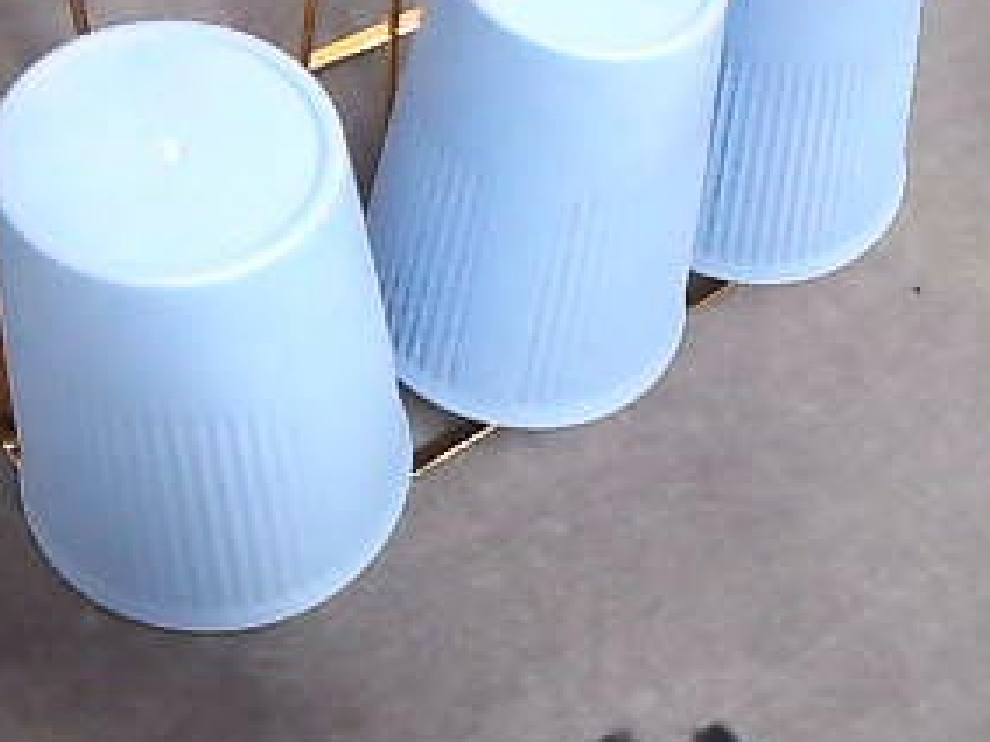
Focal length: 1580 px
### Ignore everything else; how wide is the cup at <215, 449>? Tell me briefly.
6.6cm, roughly.

